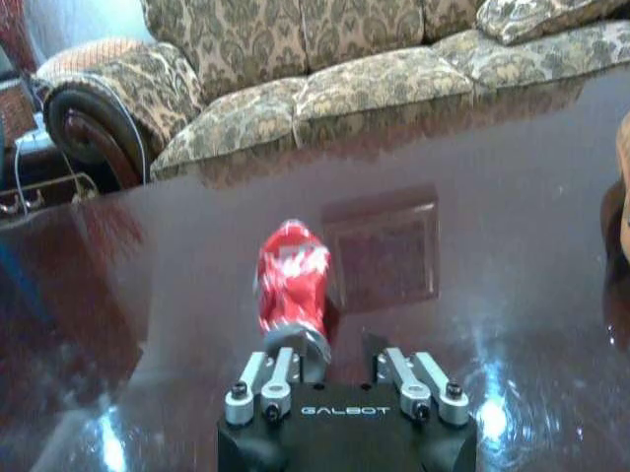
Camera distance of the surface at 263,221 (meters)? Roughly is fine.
0.47 m

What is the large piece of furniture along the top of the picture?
A patterned sofa

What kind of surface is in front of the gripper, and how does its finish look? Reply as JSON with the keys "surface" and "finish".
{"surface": "dark reddish-brown tabletop", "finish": "glossy"}

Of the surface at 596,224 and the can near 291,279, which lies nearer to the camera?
The can near 291,279

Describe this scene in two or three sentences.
A crumpled red can is on a shiny dark table, just in front of a black and silver gripper. A clear, rectangular item lies beside the can, and part of a tan object shows at the right edge. Behind the table is a sofa with a patterned cover.

